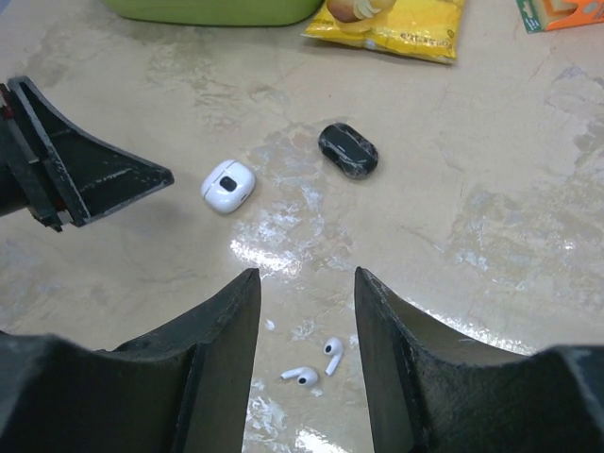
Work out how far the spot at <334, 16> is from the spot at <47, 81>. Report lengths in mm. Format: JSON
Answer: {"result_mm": 390}
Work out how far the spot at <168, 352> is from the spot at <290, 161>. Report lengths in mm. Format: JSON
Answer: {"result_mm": 339}
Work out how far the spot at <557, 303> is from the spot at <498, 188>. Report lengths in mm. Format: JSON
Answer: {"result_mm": 112}
